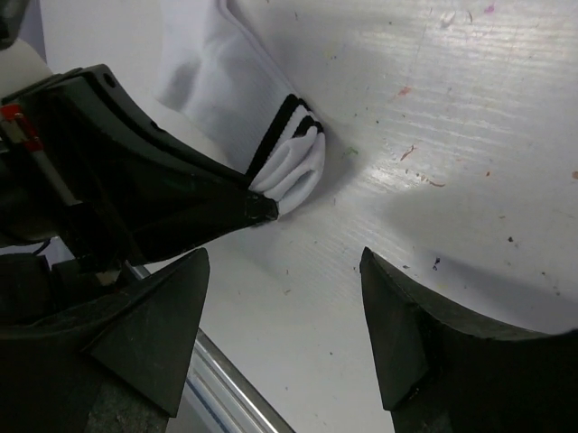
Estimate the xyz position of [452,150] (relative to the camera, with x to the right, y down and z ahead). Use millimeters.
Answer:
(65, -27, 147)

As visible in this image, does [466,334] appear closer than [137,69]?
Yes

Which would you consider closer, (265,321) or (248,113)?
(248,113)

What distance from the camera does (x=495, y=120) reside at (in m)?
0.134

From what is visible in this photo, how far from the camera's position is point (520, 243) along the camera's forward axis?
0.445ft

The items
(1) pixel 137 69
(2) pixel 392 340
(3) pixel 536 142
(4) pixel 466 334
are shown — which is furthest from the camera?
(1) pixel 137 69

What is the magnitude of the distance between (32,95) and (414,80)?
160mm

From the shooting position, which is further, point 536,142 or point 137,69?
point 137,69

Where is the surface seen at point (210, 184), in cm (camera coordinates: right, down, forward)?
(-4.6, -1.6, 19.2)

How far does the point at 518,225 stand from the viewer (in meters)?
0.135

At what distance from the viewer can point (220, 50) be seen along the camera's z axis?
9.06 inches

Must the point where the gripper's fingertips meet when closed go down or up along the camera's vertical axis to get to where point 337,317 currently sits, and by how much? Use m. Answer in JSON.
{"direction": "down", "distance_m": 0.043}

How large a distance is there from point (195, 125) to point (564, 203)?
23.7cm

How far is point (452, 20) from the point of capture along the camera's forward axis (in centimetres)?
13.8

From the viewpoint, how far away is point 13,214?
0.172m

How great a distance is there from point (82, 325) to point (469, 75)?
150 mm

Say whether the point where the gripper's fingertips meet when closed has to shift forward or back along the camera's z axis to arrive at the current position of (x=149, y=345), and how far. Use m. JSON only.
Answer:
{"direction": "back", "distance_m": 0.059}

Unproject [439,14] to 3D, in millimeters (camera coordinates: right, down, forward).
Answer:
(57, -80, 140)

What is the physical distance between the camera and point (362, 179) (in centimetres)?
18.1

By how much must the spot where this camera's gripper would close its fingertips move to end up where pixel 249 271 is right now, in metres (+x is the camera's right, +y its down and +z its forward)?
(-0.029, 0.025, 0.118)

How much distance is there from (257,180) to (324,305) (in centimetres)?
8.6

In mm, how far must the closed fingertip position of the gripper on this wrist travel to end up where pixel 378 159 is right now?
68

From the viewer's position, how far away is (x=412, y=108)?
15.6 cm

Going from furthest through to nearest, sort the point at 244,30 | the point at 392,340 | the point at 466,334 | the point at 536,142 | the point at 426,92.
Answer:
1. the point at 244,30
2. the point at 426,92
3. the point at 536,142
4. the point at 392,340
5. the point at 466,334

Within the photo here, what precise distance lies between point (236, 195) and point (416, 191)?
96mm

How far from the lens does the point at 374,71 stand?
165mm

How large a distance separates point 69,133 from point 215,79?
0.360 ft
